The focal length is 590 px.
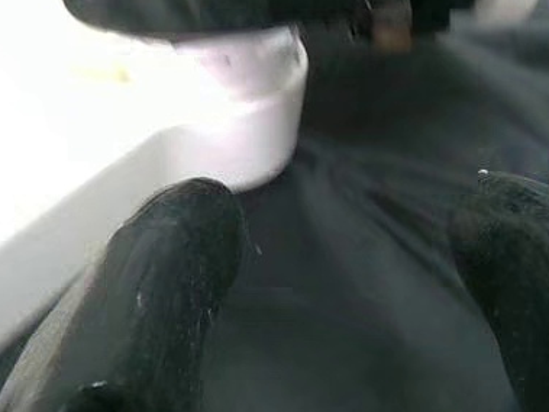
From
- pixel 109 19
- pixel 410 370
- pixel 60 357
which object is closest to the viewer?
pixel 60 357

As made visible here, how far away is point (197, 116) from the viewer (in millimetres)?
152

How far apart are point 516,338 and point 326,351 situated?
0.257 ft

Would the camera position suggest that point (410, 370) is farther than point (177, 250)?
Yes

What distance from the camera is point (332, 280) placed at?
0.166 m

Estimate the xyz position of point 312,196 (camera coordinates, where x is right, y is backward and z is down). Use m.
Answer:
(0.012, -0.186, -0.003)

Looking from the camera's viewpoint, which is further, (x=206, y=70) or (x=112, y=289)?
(x=206, y=70)

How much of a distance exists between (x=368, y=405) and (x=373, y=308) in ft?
0.086

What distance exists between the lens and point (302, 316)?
0.158 meters

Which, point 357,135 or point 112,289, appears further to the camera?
point 357,135

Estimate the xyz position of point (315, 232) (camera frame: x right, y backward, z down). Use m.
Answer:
(0.012, -0.177, 0.008)

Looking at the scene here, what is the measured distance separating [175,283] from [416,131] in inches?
5.78

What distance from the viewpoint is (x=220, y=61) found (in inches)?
5.61

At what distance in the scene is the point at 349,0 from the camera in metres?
0.112

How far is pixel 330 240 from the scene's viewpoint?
0.175 m

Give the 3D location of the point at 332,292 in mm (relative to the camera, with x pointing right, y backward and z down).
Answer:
(16, -164, 24)

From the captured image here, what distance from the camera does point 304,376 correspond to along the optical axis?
0.148m

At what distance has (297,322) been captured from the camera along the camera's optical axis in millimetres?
157

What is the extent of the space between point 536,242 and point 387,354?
0.284ft

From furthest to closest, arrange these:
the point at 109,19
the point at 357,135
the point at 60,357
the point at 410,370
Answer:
the point at 357,135, the point at 410,370, the point at 109,19, the point at 60,357

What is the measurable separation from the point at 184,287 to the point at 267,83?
90mm

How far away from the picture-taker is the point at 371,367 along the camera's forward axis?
0.494ft

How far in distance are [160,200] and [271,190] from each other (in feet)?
0.322
